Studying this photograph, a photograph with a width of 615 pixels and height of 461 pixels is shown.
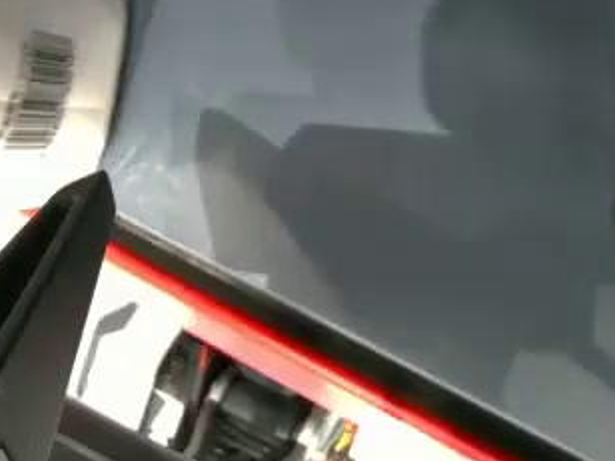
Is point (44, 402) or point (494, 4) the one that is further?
point (494, 4)

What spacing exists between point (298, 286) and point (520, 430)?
67mm

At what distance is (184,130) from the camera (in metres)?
0.178

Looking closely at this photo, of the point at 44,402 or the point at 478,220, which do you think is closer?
the point at 44,402

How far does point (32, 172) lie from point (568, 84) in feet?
0.411

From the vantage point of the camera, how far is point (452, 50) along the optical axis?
0.155 m

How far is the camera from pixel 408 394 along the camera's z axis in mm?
171

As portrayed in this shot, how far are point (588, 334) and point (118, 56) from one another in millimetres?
137

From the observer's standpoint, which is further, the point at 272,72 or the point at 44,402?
the point at 272,72

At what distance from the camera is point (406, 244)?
0.546ft

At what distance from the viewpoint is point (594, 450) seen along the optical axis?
16.1 cm

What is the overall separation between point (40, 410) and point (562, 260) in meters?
0.118

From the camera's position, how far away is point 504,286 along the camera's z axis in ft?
0.529

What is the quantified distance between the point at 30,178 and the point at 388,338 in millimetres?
97

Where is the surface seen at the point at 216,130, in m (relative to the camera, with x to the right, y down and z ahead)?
(-0.024, -0.027, 0.175)

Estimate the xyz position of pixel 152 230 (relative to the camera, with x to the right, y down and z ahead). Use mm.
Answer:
(-44, 0, 186)

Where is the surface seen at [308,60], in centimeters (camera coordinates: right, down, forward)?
(0.0, -4.3, 16.5)

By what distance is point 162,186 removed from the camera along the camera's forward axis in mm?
182

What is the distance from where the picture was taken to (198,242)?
0.597ft

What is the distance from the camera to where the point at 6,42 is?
128 mm

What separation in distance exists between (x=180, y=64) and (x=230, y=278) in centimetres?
5.9
